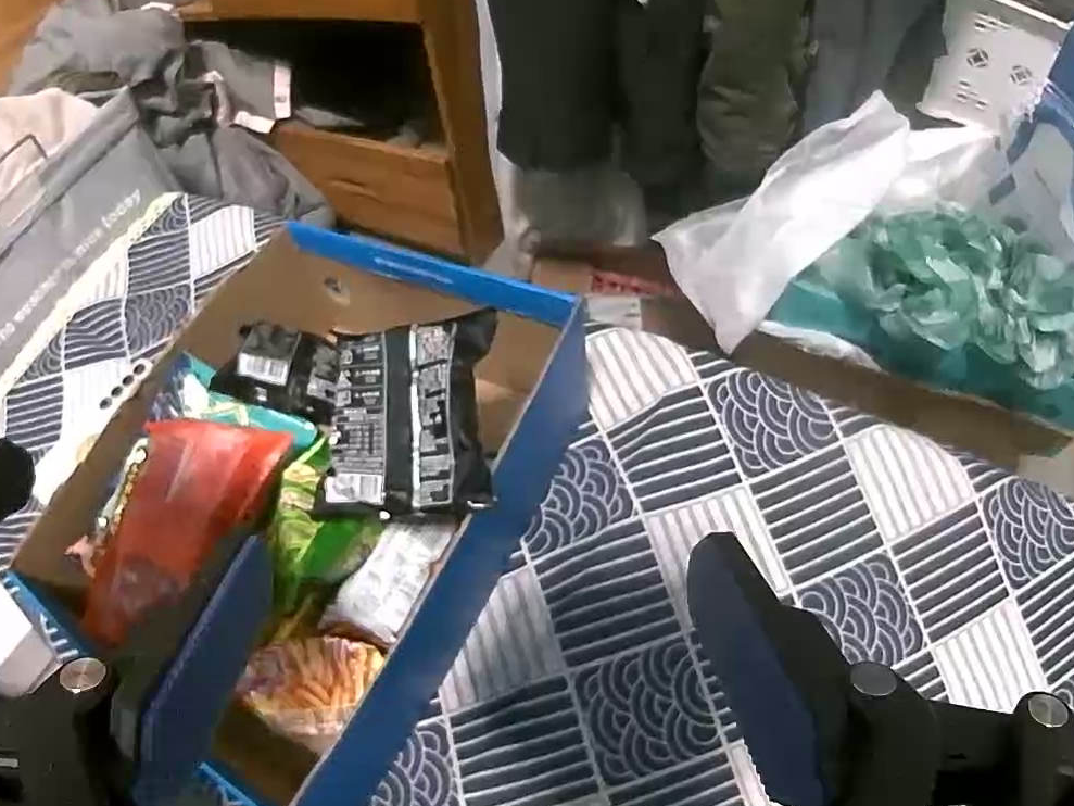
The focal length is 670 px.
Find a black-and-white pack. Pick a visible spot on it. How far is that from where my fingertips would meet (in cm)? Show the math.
Where the fingertips would meet: at (483, 554), depth ≈ 12.9 cm
Black-and-white pack: at (406, 443), depth ≈ 30.4 cm
Forward = object depth - fingertip depth = 30.4 - 12.9 = 17.5 cm
Right of the fingertips ≈ -3.4 cm
Down from the fingertips ≈ -0.3 cm
Total distance = √(forward² + right² + down²) = √(17.5² + (-3.4)² + (-0.3)²) = 17.8 cm
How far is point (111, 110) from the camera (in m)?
0.58
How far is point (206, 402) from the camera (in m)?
0.38
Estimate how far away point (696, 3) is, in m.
0.47
